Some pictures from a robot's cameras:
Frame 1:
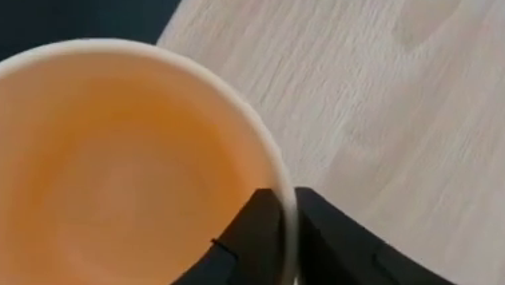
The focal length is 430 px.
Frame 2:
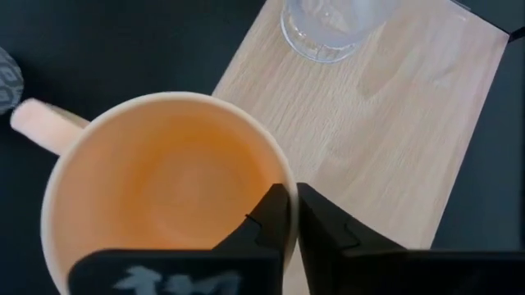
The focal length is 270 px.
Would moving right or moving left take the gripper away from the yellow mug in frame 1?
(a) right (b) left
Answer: (a)
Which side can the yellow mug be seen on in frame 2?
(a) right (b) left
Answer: (b)
